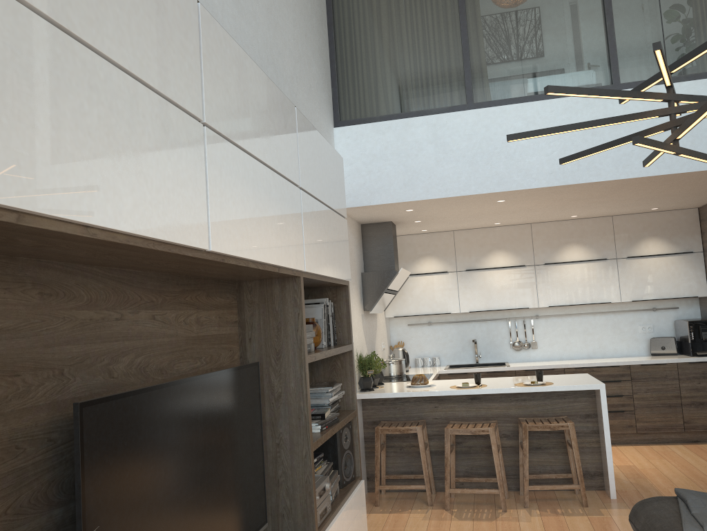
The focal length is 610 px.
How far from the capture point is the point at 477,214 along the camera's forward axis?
5999 mm

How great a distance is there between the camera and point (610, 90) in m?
2.17

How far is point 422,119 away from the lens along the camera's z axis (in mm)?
5086

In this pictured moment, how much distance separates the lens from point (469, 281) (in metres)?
6.96

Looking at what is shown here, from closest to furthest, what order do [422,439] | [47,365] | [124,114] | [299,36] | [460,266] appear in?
[124,114]
[47,365]
[299,36]
[422,439]
[460,266]

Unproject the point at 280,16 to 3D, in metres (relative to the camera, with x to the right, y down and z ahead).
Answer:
(-0.47, -1.61, 3.96)

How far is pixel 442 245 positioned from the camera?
7048mm

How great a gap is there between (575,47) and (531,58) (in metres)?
0.35

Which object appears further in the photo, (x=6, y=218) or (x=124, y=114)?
(x=124, y=114)

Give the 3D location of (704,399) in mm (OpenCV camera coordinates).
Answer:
(3517, 1338, 6133)

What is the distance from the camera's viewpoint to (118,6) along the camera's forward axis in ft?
4.72

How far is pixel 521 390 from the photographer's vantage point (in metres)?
4.77

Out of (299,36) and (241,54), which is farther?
(299,36)

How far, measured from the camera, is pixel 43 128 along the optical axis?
1.15 m

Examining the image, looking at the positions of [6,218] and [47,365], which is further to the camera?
[47,365]

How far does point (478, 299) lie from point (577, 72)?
111 inches

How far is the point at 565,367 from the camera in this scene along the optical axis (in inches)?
252

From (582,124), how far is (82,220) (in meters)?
1.88

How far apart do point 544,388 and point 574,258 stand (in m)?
2.44

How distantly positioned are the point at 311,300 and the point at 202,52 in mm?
1921

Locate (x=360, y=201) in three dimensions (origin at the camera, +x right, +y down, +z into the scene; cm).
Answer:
(6, -54, 514)

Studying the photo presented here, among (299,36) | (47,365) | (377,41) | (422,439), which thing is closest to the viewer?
(47,365)

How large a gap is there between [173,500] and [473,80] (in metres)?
4.20
